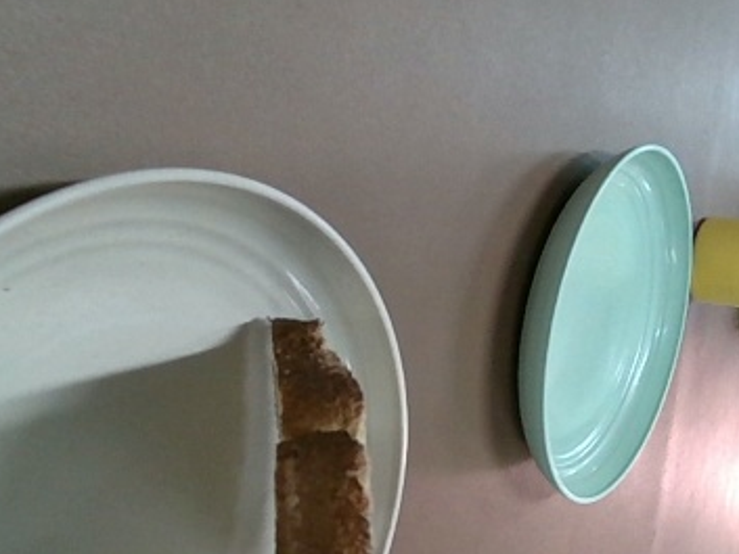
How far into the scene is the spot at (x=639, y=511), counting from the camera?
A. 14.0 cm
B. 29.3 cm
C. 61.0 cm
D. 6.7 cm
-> C
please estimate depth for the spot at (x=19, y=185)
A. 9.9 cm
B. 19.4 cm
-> B
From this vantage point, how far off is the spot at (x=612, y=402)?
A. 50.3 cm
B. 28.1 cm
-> A
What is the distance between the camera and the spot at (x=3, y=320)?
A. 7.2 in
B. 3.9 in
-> A
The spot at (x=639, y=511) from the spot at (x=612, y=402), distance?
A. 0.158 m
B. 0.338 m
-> A
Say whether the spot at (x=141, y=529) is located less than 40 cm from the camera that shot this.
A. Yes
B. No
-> A
